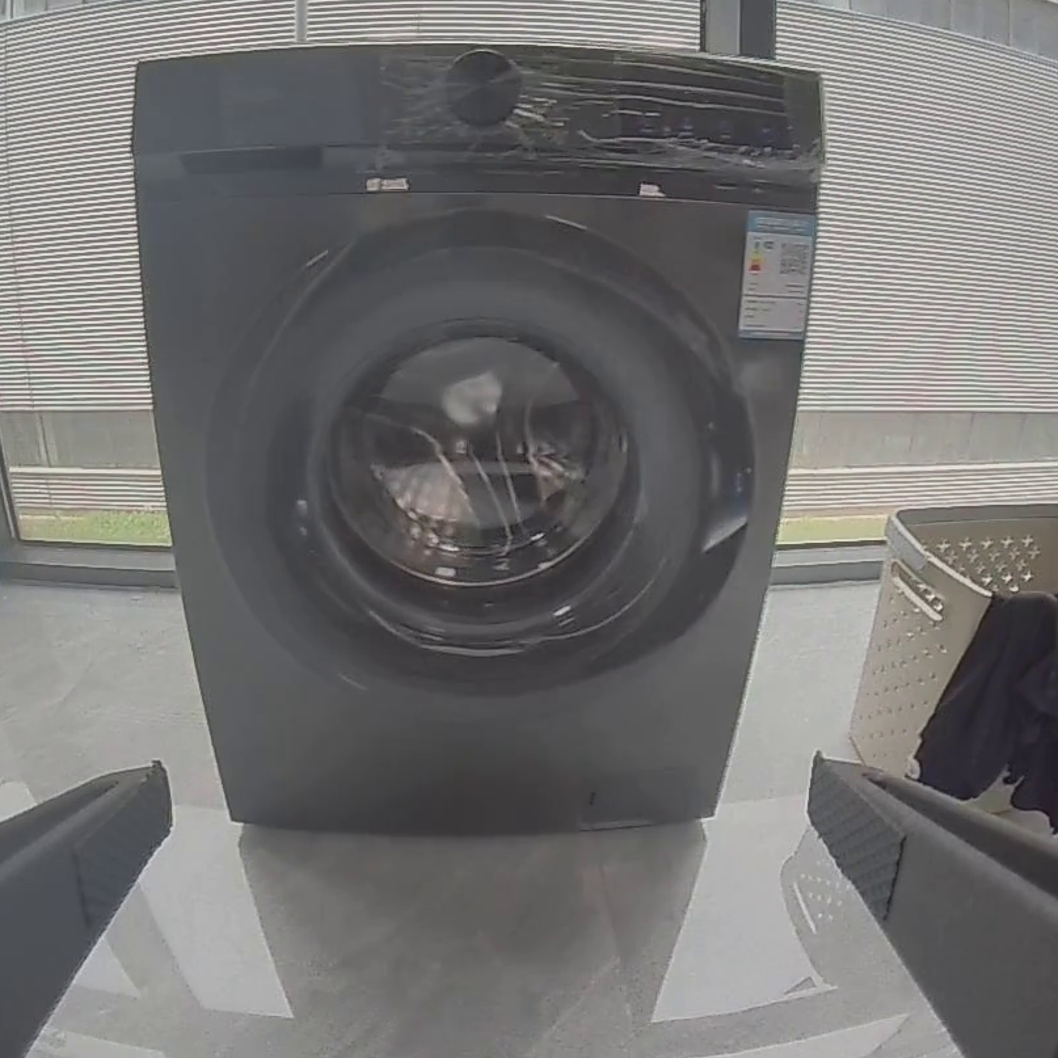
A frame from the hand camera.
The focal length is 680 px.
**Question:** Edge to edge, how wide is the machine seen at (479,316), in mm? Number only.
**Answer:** 577

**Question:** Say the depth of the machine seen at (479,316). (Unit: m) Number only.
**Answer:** 0.556

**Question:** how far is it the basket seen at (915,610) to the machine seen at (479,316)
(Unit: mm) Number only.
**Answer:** 632

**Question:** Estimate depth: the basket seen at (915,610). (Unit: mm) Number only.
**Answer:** 716

